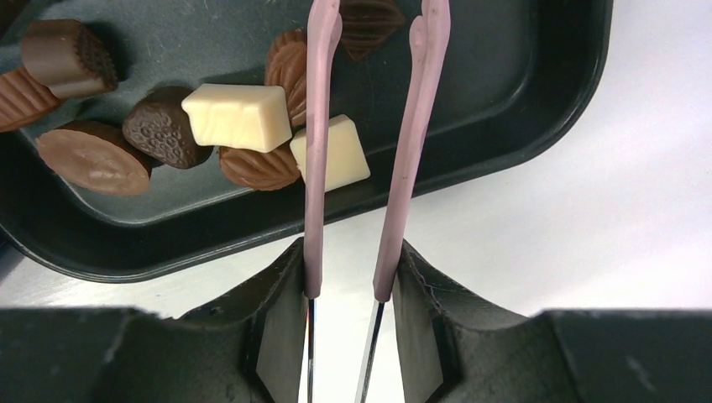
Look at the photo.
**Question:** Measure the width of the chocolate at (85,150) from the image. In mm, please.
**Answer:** 26 millimetres

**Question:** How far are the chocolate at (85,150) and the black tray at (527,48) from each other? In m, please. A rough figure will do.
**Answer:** 0.18 metres

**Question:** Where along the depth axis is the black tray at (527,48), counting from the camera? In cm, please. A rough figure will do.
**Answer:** 15 centimetres

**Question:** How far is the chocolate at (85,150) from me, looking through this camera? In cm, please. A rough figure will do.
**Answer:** 13 centimetres

